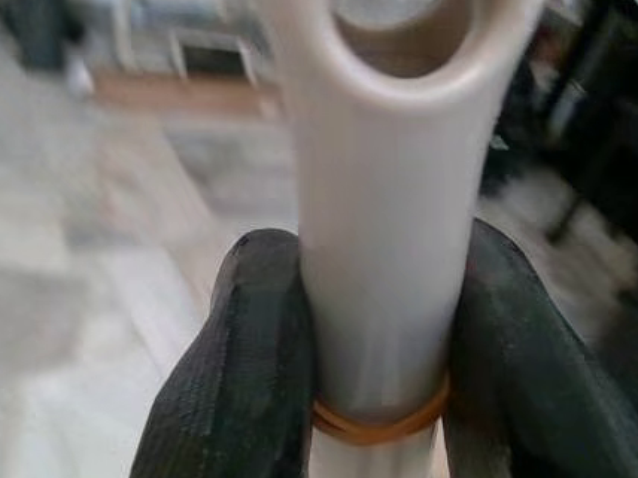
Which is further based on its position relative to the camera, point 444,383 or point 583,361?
point 444,383

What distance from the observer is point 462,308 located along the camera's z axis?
74mm

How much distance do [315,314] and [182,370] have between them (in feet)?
0.060

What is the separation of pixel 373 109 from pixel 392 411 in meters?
0.044

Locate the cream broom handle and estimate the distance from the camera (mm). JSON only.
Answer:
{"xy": [382, 239], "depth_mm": 66}

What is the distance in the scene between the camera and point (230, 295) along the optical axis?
73 millimetres

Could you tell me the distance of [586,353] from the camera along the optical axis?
0.065m

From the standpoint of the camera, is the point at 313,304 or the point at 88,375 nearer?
the point at 313,304

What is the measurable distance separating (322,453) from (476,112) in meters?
0.055

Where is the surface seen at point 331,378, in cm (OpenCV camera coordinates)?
(0.2, 1.8, 8.1)

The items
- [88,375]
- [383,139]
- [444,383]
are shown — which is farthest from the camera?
[88,375]

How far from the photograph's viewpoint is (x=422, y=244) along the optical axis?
0.066 metres

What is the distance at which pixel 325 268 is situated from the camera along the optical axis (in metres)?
0.072

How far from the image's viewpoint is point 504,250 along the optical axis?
8.0cm

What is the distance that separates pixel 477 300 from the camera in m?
0.072

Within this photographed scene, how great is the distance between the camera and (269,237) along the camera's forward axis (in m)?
0.083

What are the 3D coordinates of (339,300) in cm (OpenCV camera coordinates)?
(0.2, 0.7, 7.3)

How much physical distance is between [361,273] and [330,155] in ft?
0.048
